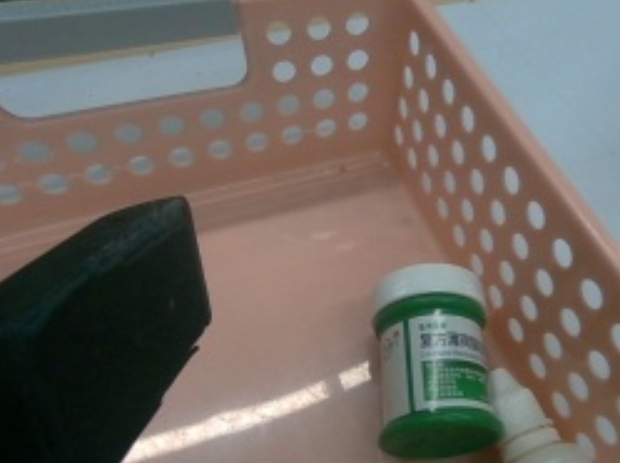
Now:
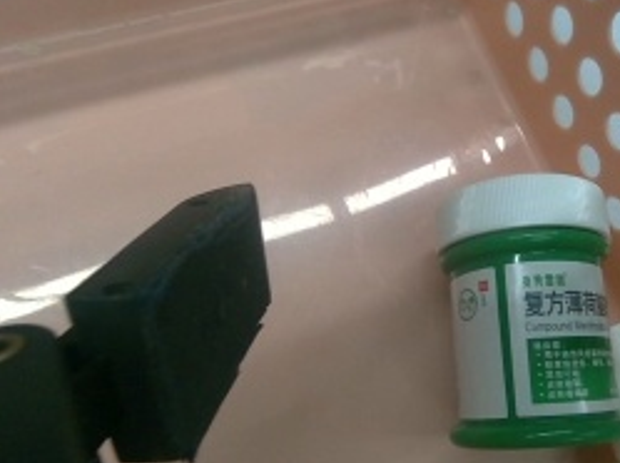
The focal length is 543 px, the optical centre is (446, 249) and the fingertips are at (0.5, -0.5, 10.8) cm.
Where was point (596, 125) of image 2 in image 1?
[475, 240]
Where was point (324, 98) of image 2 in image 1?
[304, 238]
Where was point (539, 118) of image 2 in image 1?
[447, 242]
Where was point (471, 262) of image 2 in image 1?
[389, 321]
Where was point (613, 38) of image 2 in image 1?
[473, 185]
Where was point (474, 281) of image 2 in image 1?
[391, 333]
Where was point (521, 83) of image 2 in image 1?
[435, 221]
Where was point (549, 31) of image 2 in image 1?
[444, 187]
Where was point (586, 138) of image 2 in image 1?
[472, 249]
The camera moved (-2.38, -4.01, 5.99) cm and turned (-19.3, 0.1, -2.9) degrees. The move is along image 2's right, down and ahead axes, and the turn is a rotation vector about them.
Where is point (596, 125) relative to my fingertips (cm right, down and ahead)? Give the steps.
In image 1: (475, 240)
Lens distortion: small
With the camera's turn undone = (475, 240) rotated by (19.3, -0.1, 2.9) degrees = (481, 50)
Shift in x = 481 - 596 = -115 px
Pixels from centre = 481 - 446 = 35 px
Depth = (focal length · move right - pixels from centre · move ahead) / shift = (543 · (-2.38) - 35 · 5.99) / (-115) = (-1292.34 - 209.65) / (-115) = -1501.99 / (-115) = 13.1 cm
Right of the camera = (x - centre x) · depth / focal length = (596 - 446) · 13.1 / 543 = 3.6 cm
Down from the camera = (y - centre y) · depth / focal length = (125 - 249) · 13.1 / 543 = -3.0 cm
Offset = (right, down, depth) - fingertips = (3.6, -3.0, 13.1) - (0.5, -0.5, 10.8) = (3.1, -2.5, 2.3) cm
Is that point where the fingertips would close? no
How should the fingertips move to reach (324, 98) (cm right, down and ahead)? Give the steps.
In image 1: (304, 238)
Lens distortion: small
With the camera's turn undone = (304, 238) rotated by (19.3, -0.1, 2.9) degrees = (299, 38)
Shift in y = 38 - 98 = -60 px
Pixels from centre = 38 - 249 = -211 px
Depth = (focal length · move down - pixels from centre · move ahead) / shift = (543 · (-4.01) - (-211) · 5.99) / (-60) = (-2177.43 - (-1263.89)) / (-60) = -913.54 / (-60) = 15.2 cm
Right of the camera = (x - centre x) · depth / focal length = (324 - 446) · 15.2 / 543 = -3.4 cm
Down from the camera = (y - centre y) · depth / focal length = (98 - 249) · 15.2 / 543 = -4.2 cm
Offset = (right, down, depth) - fingertips = (-3.4, -4.2, 15.2) - (0.5, -0.5, 10.8) = (-3.9, -3.7, 4.4) cm
Is that point where the fingertips would close? no
